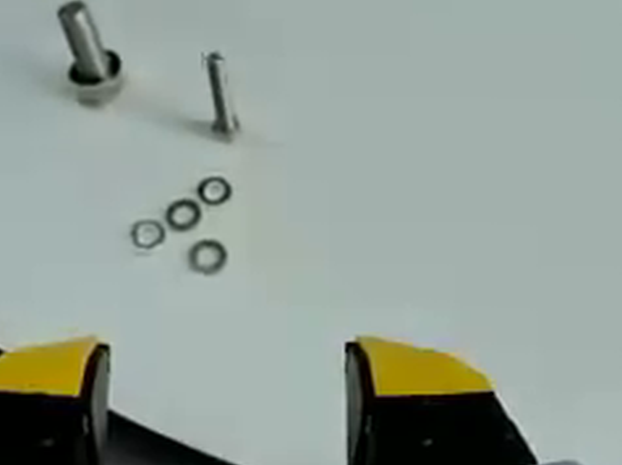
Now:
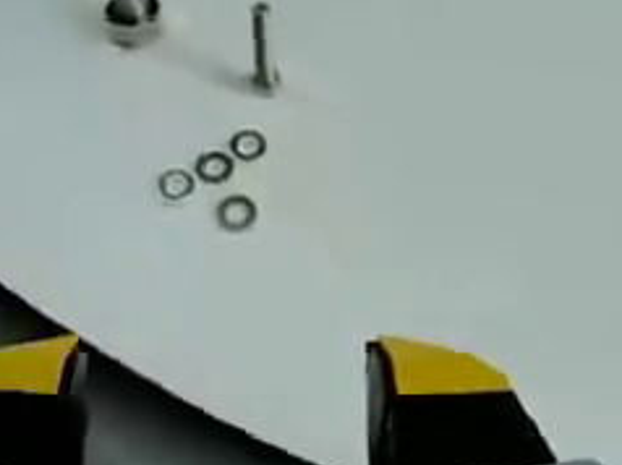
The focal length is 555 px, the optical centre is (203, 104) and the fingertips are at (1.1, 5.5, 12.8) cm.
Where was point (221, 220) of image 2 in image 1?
[193, 264]
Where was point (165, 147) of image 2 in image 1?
[134, 199]
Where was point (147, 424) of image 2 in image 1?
[132, 463]
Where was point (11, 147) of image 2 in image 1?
out of view
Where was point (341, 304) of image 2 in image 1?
[313, 333]
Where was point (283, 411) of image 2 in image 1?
[264, 439]
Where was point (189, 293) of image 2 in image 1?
[165, 337]
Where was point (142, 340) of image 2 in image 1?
[123, 385]
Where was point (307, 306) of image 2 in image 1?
[279, 340]
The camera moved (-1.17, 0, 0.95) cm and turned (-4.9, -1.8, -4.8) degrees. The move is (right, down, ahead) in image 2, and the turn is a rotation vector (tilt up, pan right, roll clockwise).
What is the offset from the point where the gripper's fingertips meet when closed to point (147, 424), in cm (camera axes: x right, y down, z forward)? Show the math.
Match in image 1: (132, 463)
Lens distortion: too large to triangulate
Depth by eye ~ 21.0 cm
Right of the camera ~ -2.4 cm
Down from the camera ~ 13.8 cm
Offset = (right, down, depth) - fingertips = (-2.4, 13.8, 21.0) - (1.1, 5.5, 12.8) = (-3.5, 8.3, 8.2) cm
Between the fingers? no
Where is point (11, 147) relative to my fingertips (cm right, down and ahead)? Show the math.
Match in image 1: out of view, so can't triangulate
Depth by eye ~ 30.6 cm
Right of the camera ~ -11.1 cm
Down from the camera ~ 2.5 cm
Offset = (right, down, depth) - fingertips = (-11.1, 2.5, 30.6) - (1.1, 5.5, 12.8) = (-12.2, -3.0, 17.8) cm
Between the fingers? no
